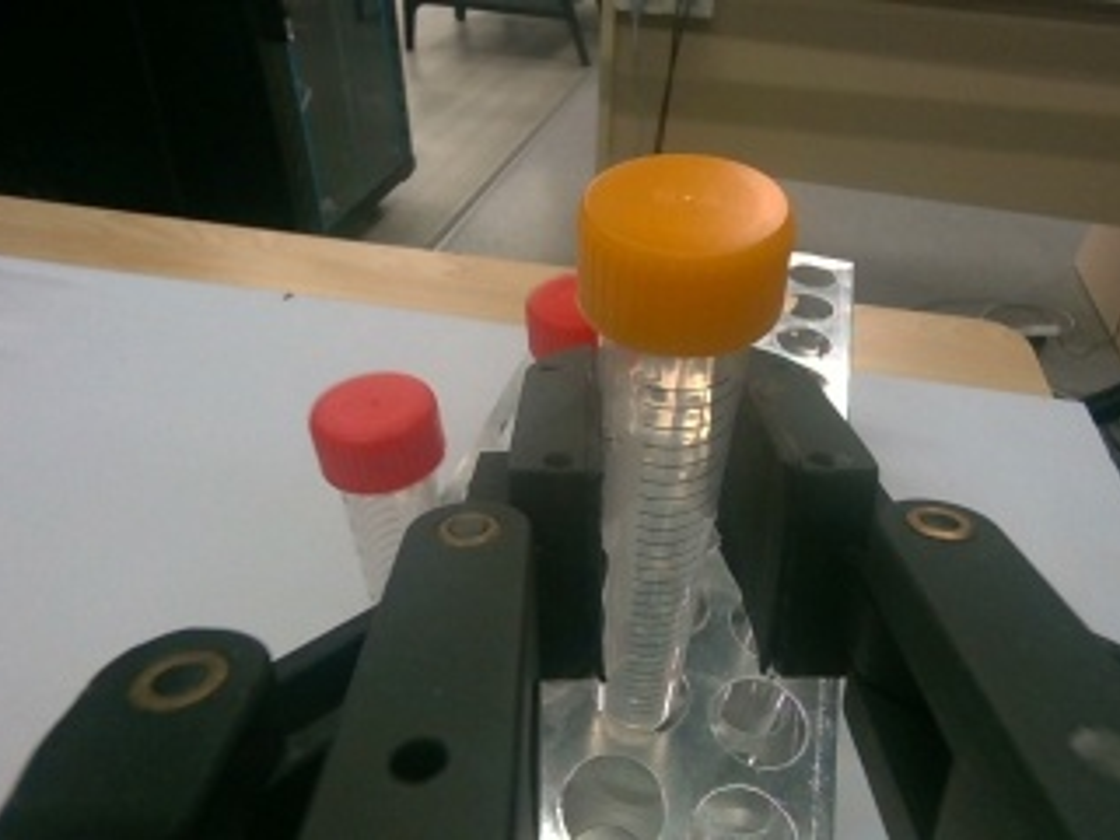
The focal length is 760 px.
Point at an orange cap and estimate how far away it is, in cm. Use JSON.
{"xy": [684, 215], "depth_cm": 6.5}
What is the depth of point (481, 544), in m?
0.071
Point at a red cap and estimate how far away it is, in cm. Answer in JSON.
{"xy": [376, 414], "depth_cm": 12.2}
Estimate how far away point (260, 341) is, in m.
0.367
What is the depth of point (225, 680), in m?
0.057
